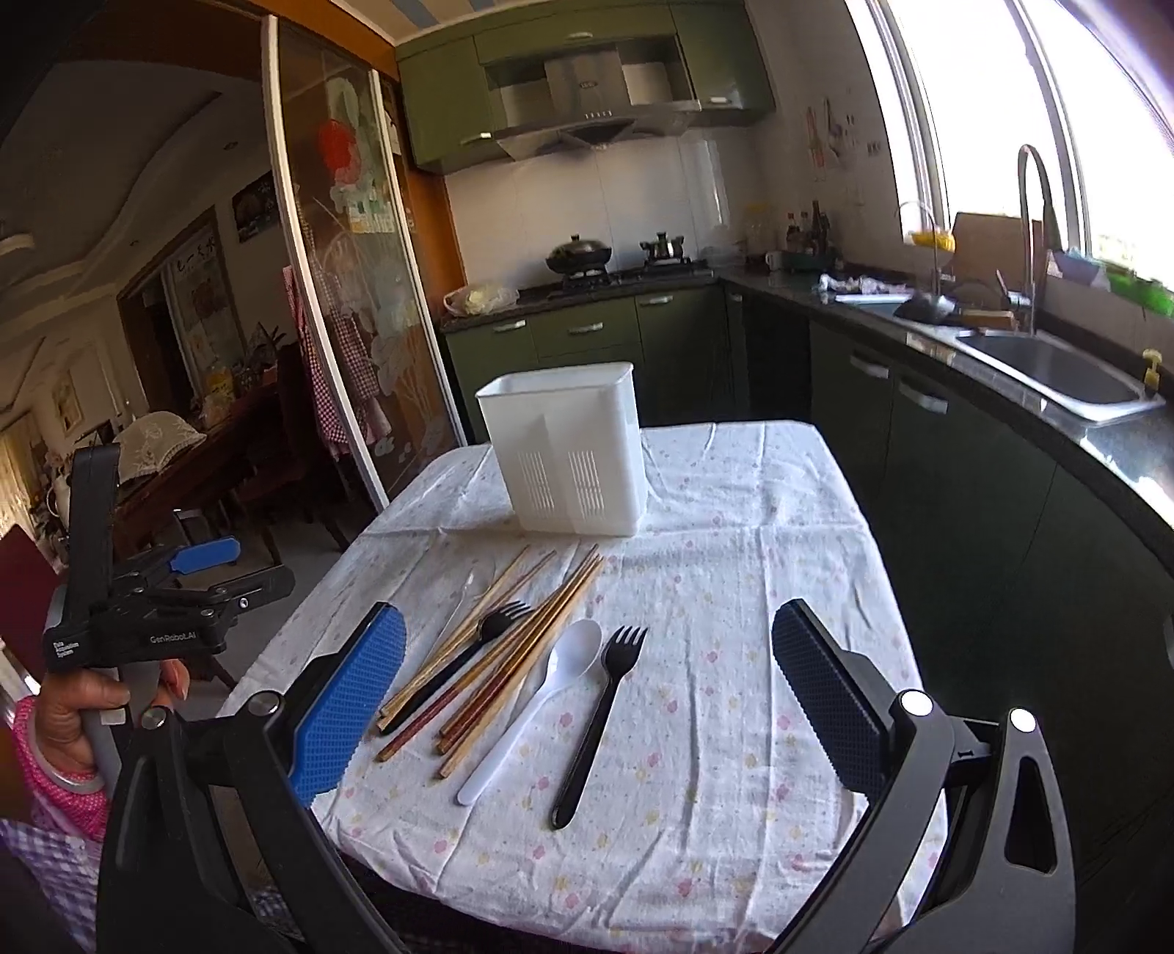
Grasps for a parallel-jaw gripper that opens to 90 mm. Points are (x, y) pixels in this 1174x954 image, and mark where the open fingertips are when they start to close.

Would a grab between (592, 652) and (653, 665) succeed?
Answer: Yes

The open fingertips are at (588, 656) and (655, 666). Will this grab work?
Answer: Yes

